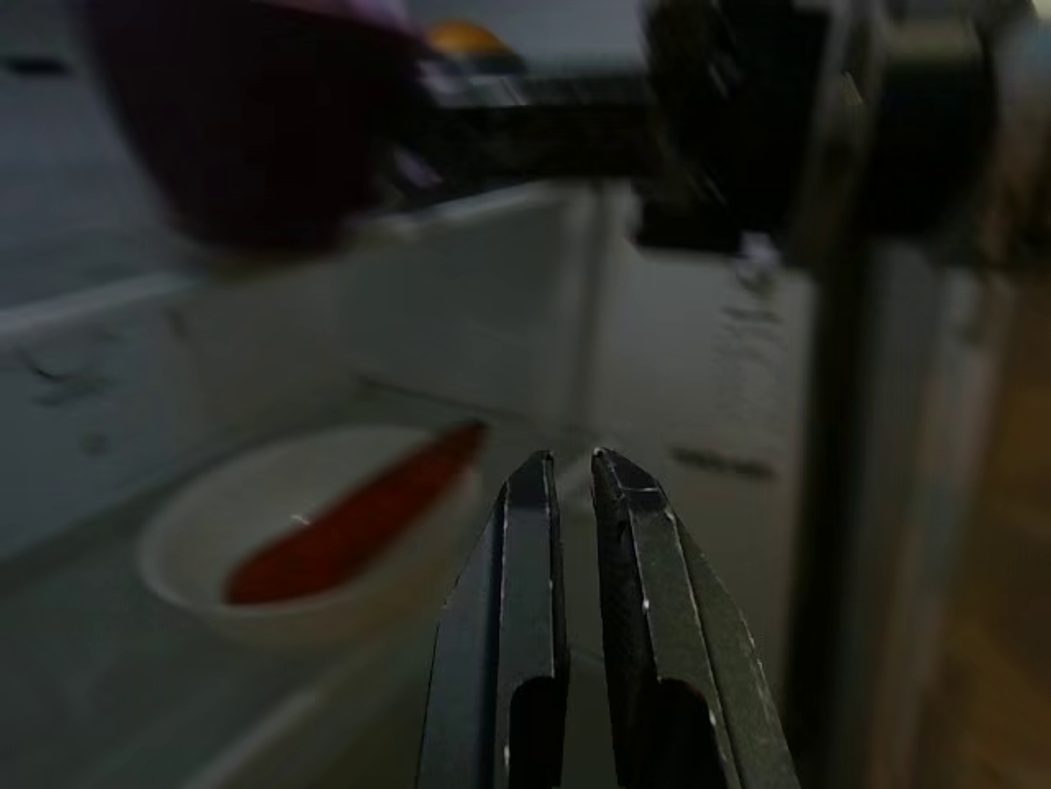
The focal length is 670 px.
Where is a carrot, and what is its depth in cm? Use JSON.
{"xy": [319, 558], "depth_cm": 28.6}
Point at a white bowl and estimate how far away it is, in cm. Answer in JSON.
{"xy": [247, 502], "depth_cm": 34.5}
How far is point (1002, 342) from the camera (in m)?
0.286
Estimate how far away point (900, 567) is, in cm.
34.8
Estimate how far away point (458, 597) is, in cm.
7.7
